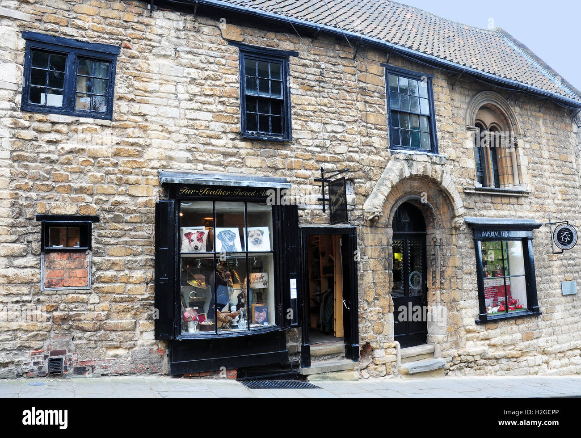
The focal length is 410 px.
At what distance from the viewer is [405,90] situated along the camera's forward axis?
9148mm

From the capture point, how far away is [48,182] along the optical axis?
6004 mm

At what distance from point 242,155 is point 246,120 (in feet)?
2.15

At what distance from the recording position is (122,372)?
6145 millimetres

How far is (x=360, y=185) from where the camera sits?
830 centimetres

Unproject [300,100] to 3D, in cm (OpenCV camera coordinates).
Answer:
(19, -227, 793)

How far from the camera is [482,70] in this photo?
9.91 m

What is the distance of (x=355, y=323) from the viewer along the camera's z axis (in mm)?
7883

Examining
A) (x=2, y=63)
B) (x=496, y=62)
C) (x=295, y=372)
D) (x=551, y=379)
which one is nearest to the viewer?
(x=2, y=63)

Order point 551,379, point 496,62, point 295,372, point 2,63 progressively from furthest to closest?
point 496,62, point 551,379, point 295,372, point 2,63

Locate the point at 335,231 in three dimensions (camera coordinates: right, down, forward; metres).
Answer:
(0.86, 0.24, 7.88)

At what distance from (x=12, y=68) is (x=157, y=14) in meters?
2.36

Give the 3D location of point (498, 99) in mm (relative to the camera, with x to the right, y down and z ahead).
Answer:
(5298, -3026, 10531)

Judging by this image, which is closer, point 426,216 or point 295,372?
point 295,372

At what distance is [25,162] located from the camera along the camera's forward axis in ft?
19.4

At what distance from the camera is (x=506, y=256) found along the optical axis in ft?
33.6

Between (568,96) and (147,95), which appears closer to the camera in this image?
(147,95)

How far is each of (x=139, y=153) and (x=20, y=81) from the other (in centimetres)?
187

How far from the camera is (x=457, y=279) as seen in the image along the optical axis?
917 centimetres

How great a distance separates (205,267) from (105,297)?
1.54 meters

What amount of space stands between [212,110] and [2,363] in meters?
4.85

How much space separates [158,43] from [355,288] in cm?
553

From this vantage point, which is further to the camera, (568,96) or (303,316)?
(568,96)
